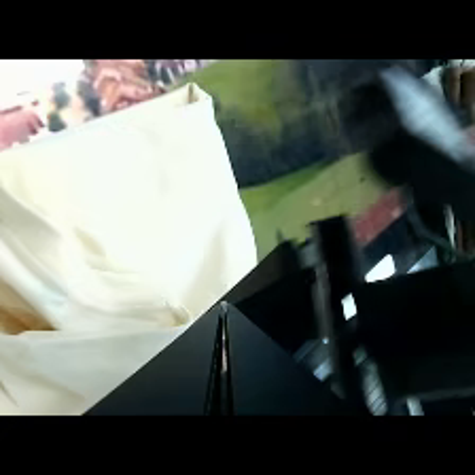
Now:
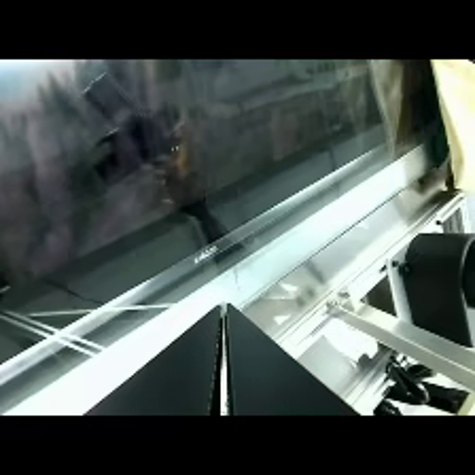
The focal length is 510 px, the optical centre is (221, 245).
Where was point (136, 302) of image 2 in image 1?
out of view
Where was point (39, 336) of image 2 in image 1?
out of view
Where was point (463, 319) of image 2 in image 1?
out of view
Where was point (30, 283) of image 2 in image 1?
out of view
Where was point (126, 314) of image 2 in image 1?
out of view
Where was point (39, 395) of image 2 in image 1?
out of view
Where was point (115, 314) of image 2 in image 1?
out of view
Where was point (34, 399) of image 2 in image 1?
out of view
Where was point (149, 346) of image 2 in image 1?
out of view
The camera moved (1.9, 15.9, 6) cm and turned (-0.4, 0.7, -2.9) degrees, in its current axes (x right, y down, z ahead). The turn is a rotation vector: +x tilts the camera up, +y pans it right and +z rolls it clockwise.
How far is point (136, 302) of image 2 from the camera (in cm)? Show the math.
Same point in image 1: out of view, so can't triangulate
Depth by eye ≈ 40.2 cm
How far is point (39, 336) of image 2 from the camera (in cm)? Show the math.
Same point in image 1: out of view, so can't triangulate
Depth by eye ≈ 34.9 cm
